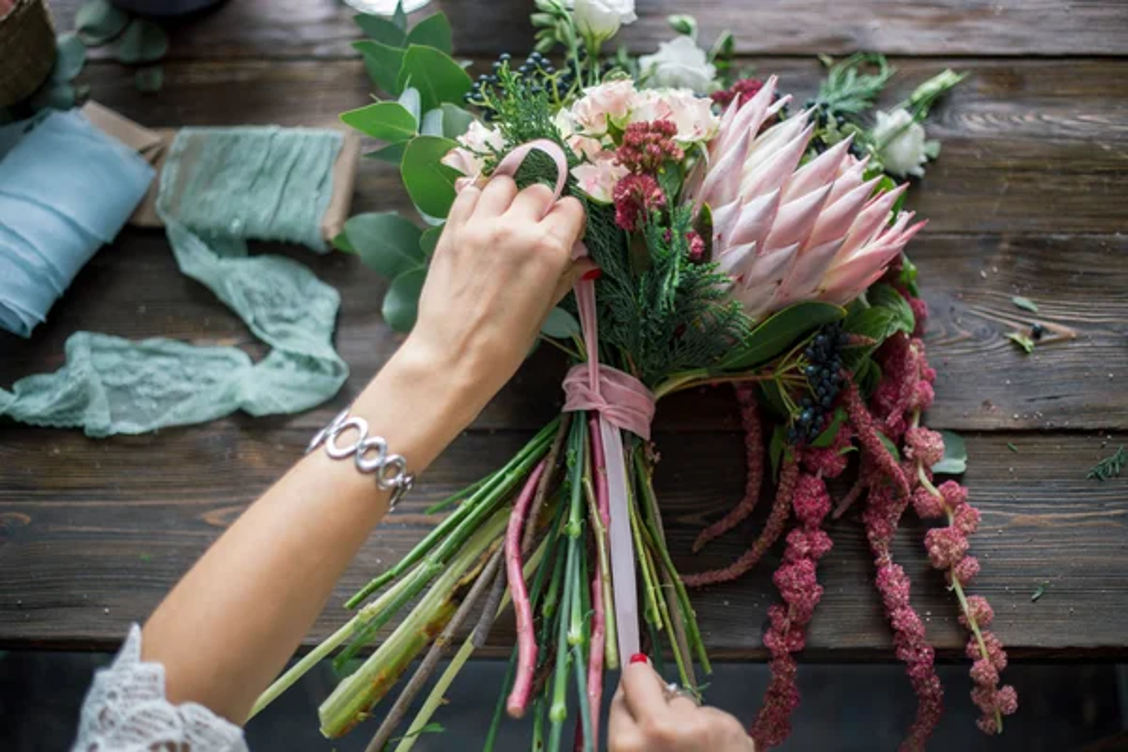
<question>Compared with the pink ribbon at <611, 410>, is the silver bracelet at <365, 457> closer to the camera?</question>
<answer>yes</answer>
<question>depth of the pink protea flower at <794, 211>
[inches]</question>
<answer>~24.2 in</answer>
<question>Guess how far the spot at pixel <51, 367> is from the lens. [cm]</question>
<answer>~82.4 cm</answer>
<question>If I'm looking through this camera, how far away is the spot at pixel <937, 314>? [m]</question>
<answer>~0.816 m</answer>
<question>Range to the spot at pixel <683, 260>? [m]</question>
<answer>~0.617 m</answer>
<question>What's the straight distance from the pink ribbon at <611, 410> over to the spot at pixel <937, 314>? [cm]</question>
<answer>~24.8 cm</answer>
